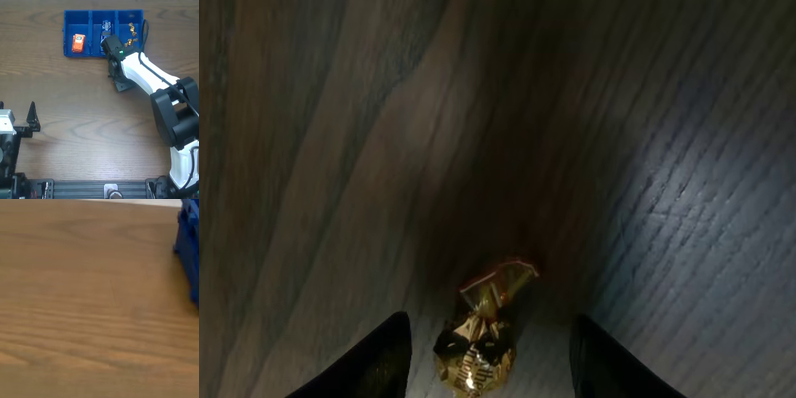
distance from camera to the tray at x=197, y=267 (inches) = 15.7
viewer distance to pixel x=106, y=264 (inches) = 18.2
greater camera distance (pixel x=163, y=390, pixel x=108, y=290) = pixel x=108, y=290
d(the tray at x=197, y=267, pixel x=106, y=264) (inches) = 4.5
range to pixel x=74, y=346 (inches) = 13.8
